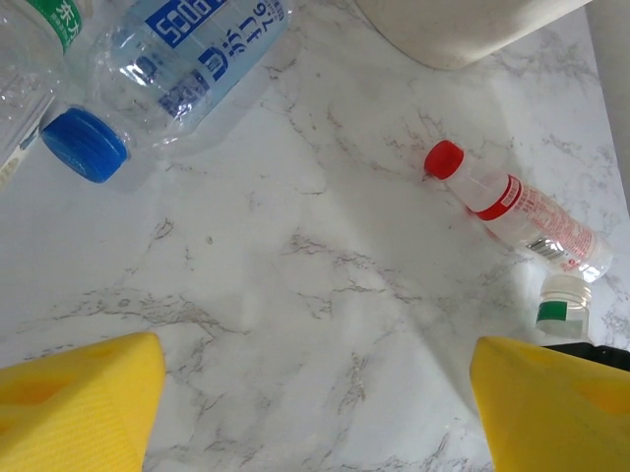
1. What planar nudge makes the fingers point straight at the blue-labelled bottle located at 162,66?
Left by 7.4 cm, up by 5.3 cm
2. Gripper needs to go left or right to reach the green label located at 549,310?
Right
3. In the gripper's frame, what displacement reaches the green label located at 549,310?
Right by 18.4 cm, down by 13.0 cm, forward by 17.0 cm
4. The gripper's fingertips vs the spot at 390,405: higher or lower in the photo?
Higher
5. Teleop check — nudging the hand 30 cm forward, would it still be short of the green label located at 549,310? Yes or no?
No
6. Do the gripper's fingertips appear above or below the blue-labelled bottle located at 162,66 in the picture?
Below
